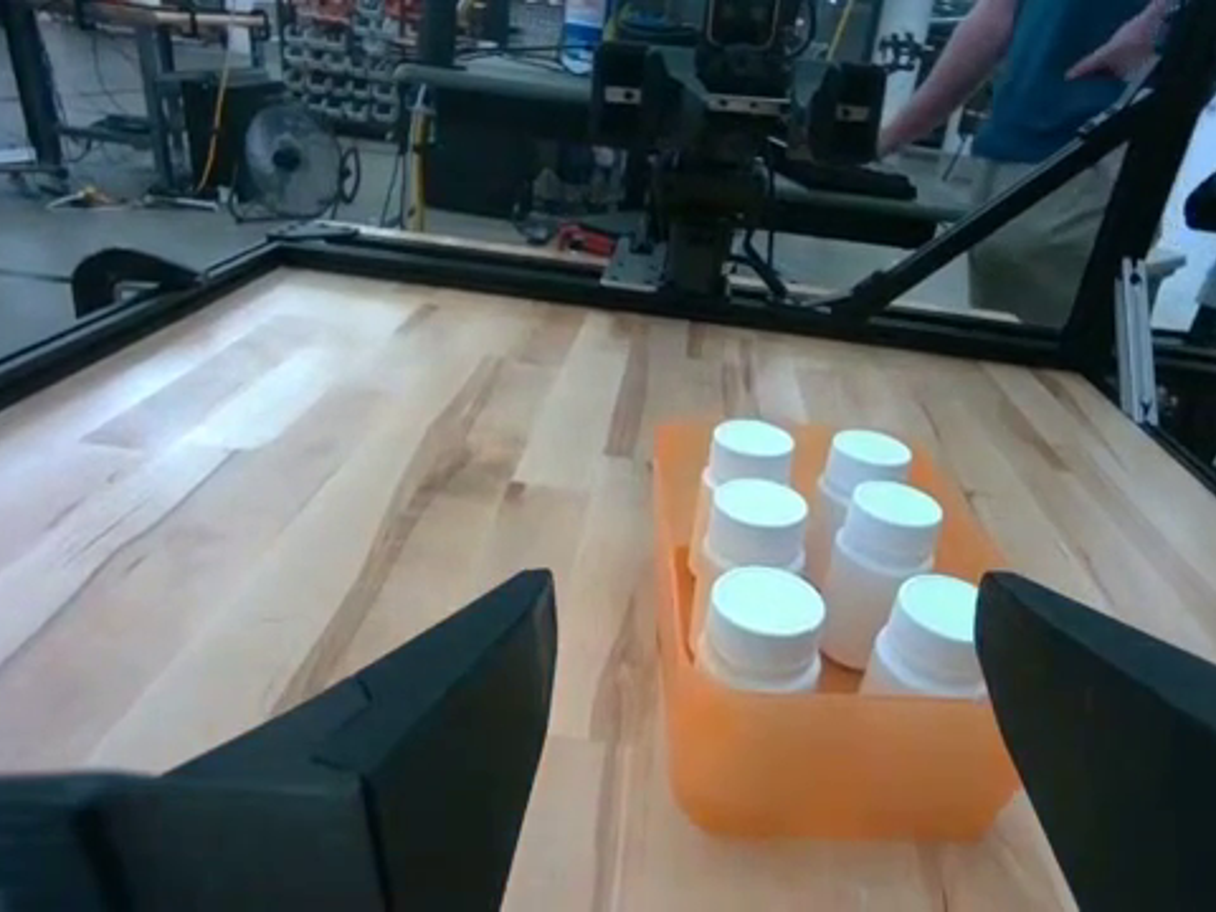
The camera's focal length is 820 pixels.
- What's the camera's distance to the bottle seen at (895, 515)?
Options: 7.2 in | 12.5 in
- 12.5 in
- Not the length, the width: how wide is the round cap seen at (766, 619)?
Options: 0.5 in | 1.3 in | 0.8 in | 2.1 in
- 1.3 in
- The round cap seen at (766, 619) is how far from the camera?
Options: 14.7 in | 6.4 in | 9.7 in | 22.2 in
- 9.7 in
